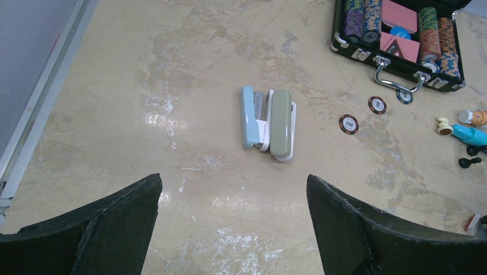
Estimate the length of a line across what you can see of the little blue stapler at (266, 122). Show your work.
Real span ≈ 9.8 cm
Opposite edges: (265, 150), (269, 90)
Span in pixels = √((269 - 265)² + (150 - 90)²) = 60 px
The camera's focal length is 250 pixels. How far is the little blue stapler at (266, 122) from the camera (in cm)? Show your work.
Distance = focal length × real span / span in pixels = 250 × 9.8 / 60 = 40.8 cm
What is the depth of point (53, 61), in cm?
37.0
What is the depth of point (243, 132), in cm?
38.6
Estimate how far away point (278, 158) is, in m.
0.379
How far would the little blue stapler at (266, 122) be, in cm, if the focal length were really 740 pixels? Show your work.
Distance = focal length × real span / span in pixels = 740 × 9.8 / 60 = 120.9 cm
